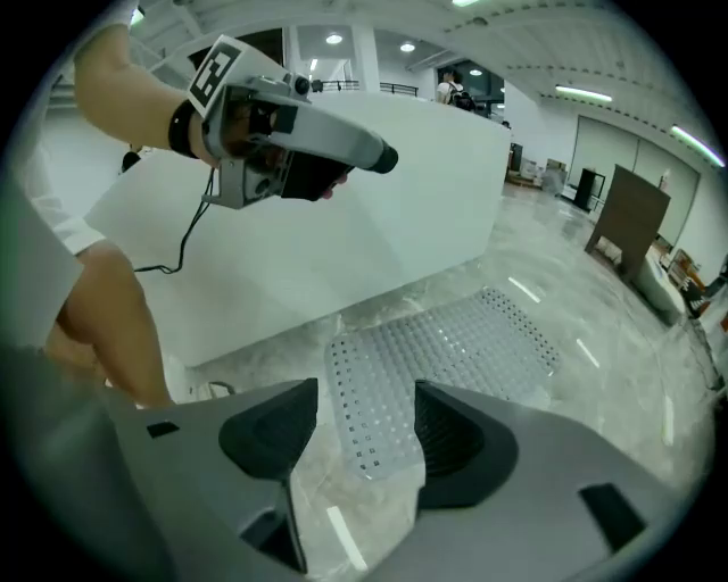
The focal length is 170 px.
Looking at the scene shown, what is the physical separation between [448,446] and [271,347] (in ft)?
1.85

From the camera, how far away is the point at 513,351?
420mm

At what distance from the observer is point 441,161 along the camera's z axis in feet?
1.28

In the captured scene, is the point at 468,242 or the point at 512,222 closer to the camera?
the point at 468,242

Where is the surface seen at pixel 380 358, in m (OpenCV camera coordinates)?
(0.046, 0.174, 0.460)

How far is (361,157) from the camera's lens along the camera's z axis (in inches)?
3.63

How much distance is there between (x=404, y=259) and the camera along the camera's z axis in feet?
1.89

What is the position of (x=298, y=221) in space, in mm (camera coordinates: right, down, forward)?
(-148, -170, 356)

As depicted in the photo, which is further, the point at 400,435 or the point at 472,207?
the point at 472,207

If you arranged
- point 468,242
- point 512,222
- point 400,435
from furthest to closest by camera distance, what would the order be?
point 512,222 > point 468,242 > point 400,435

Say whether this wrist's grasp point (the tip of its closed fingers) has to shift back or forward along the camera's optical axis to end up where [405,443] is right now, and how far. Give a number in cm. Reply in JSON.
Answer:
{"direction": "forward", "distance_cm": 19.9}

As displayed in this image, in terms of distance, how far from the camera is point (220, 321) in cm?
41.5

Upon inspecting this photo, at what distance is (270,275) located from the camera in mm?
408

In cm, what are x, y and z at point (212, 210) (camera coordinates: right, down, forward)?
(-30.8, -17.4, 25.9)

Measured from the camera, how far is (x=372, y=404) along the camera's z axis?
0.38 meters

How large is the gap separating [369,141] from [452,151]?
501mm

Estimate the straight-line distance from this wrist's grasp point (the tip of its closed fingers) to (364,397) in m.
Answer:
0.34

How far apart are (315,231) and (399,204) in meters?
0.24

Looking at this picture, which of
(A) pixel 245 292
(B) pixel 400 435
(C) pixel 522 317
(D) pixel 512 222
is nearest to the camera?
(B) pixel 400 435

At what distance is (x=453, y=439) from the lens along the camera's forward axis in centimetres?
5.5

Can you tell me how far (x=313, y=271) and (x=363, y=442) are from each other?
1.451 feet

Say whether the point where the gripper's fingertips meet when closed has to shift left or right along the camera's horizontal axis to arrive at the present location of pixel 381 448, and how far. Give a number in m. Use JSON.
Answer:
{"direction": "right", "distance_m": 0.046}

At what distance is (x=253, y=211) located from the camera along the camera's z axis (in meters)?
0.30

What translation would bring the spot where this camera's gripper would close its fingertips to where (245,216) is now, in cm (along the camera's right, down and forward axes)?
(-24.2, -22.0, 19.3)

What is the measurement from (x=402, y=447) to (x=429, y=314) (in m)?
0.40

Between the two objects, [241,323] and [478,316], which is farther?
[478,316]
